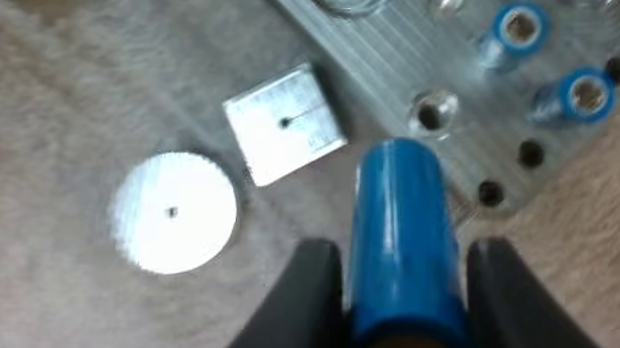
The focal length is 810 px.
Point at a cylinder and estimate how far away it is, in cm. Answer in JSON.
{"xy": [581, 98], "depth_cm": 27.2}
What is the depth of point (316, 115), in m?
0.34
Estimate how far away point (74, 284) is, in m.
0.36
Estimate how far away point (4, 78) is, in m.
0.38
